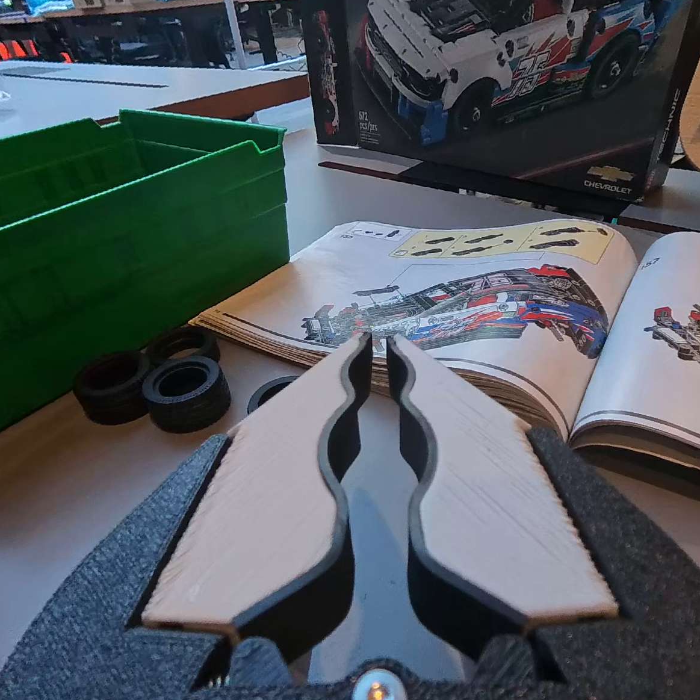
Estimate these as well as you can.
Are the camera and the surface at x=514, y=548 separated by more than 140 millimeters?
no
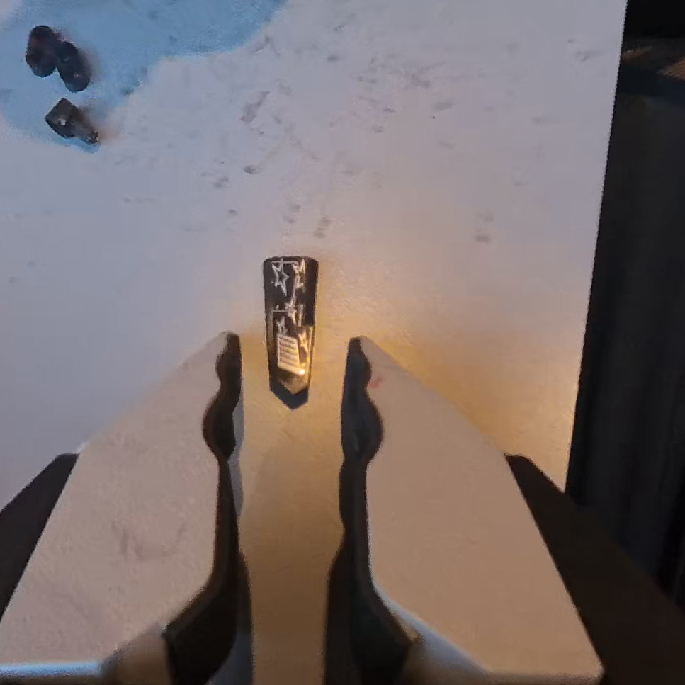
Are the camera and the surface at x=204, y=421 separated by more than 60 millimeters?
yes
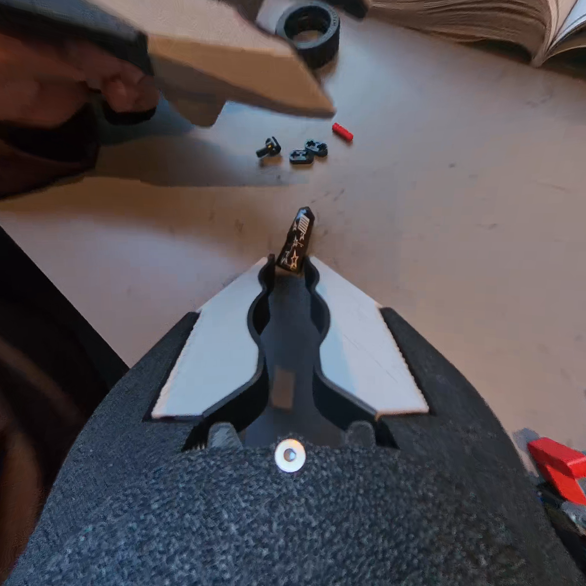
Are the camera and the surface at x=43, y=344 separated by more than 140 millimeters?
yes
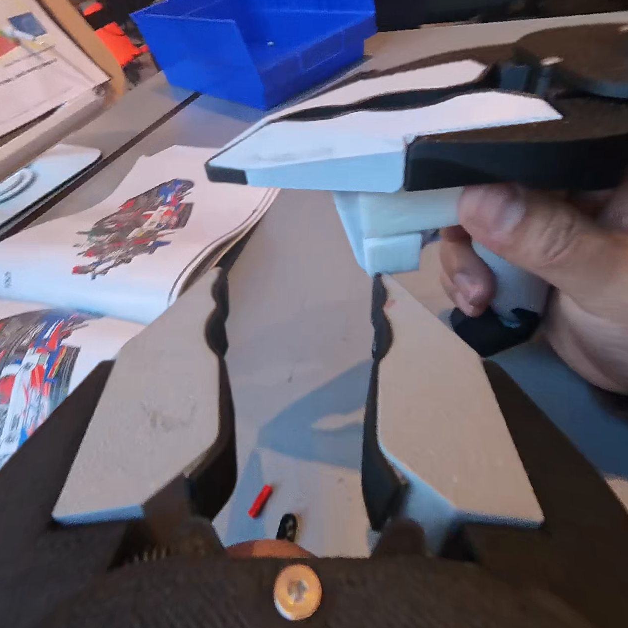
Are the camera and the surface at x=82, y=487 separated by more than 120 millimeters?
no
